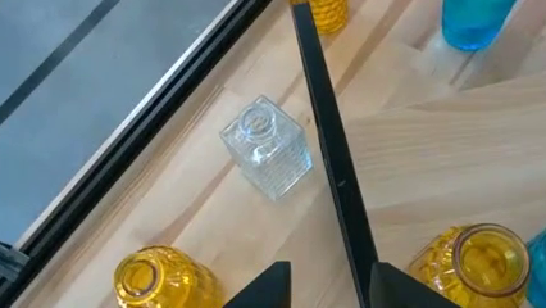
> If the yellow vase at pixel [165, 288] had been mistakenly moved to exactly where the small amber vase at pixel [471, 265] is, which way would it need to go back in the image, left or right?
Left.
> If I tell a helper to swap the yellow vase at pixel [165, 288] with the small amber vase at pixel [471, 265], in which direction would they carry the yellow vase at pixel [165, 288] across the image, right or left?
Right.
